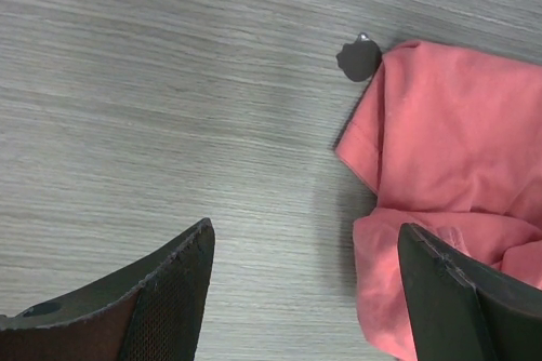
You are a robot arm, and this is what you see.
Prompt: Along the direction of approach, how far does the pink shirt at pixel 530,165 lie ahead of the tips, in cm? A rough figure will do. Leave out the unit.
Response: 10

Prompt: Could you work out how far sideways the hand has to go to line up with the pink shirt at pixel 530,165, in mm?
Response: 144 to the right

